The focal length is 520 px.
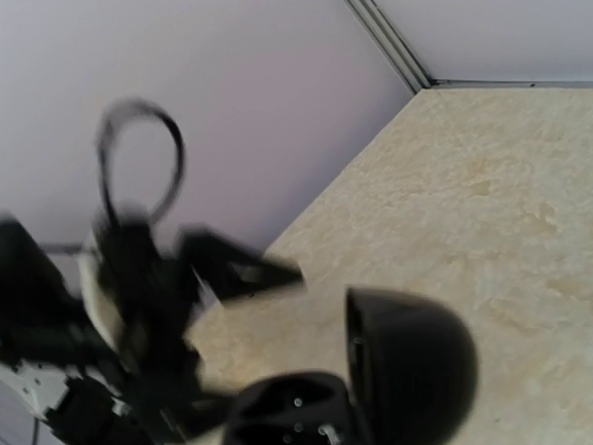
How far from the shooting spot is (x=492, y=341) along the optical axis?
0.442 meters

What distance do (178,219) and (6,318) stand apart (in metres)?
0.565

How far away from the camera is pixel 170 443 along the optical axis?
0.292 metres

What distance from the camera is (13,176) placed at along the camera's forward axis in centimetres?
75.2

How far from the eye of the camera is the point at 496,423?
38.1 centimetres

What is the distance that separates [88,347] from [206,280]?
0.307 feet

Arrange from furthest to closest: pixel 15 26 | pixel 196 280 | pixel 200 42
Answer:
pixel 200 42, pixel 15 26, pixel 196 280

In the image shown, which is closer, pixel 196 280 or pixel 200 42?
pixel 196 280

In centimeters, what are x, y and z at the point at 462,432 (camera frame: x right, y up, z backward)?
(13.5, -17.0, -39.7)

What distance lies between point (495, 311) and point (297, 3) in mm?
648

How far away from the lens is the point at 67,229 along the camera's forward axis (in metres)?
0.800

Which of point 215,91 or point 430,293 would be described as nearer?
point 430,293

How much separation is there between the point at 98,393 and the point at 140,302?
1.299 ft

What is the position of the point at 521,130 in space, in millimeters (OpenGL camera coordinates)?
(289, 119, -638)

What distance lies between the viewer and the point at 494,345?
0.439m

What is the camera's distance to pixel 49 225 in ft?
2.586

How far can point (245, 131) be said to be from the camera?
88.6 cm
